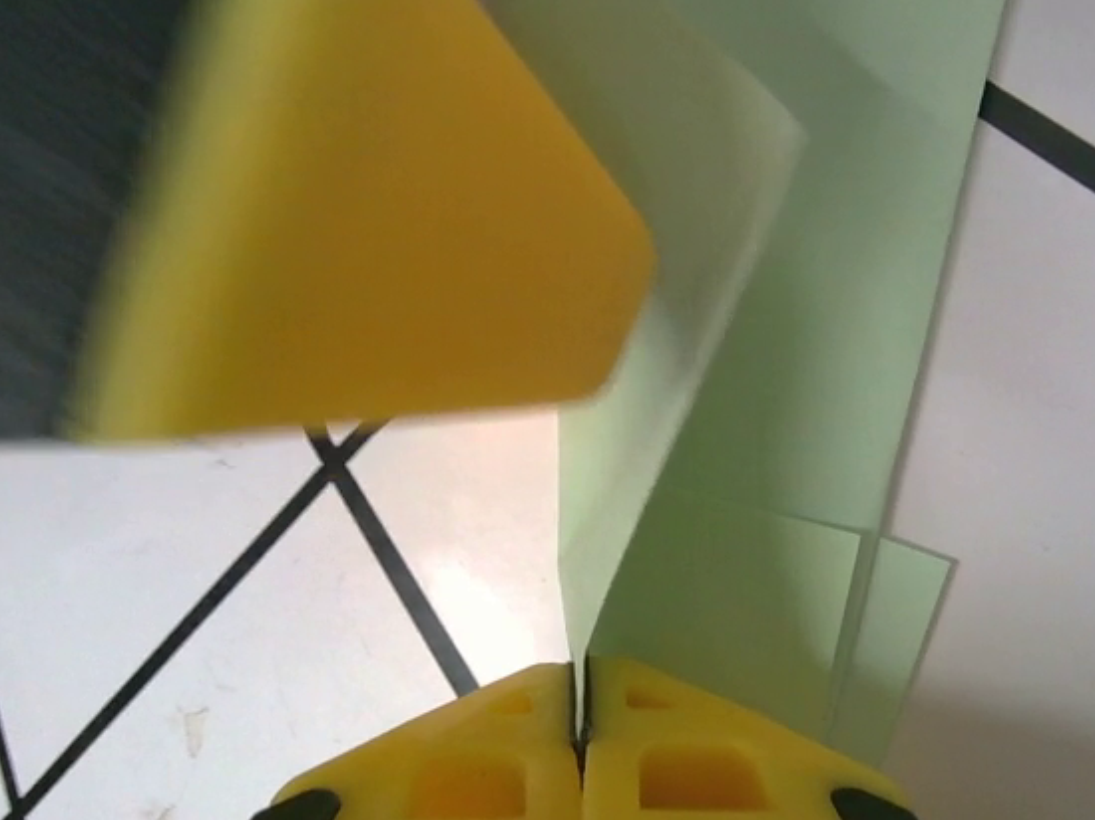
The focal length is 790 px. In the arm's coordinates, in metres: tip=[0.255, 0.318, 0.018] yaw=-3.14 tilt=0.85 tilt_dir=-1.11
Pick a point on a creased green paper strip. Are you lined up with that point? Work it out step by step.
Creased green paper strip: pixel (691, 136)
Where the gripper would land if lowered vertically: (611, 703)
Offset right in the image ≈ 0.016 m
Offset up in the image ≈ 0.076 m
Image right, in the arm's axes = (cos(yaw), sin(yaw)) = (cos(-3.14), sin(-3.14)) = (-1.000, -0.002)
Image up, in the arm's axes = (-sin(yaw), cos(yaw)) = (0.002, -1.000)
Move = offset right × image right + offset up × image up = 0.016 × (-1.000, -0.002) + 0.076 × (0.002, -1.000) = (-0.016, -0.076) m
New position = tip + move = (0.255, 0.318) + (-0.016, -0.076) = (0.239, 0.242) m
Distance to move = √((-0.016)² + (-0.076)²) = 0.078 m
Lined up (within 0.02 m)? 0.078 ≥ 0.02, so no
